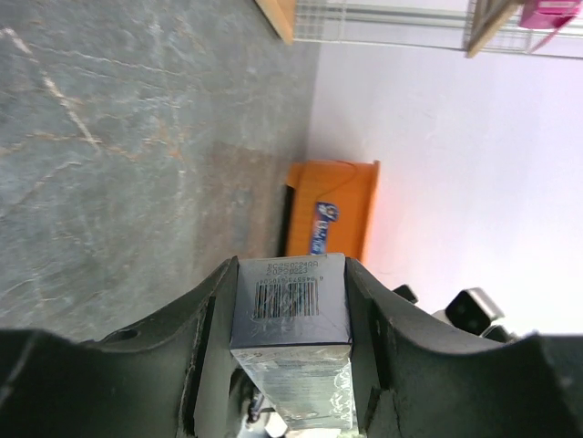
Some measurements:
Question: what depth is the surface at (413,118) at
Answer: 85.9 cm

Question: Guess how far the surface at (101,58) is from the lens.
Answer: 17.8 cm

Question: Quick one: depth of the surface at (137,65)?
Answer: 20.5 cm

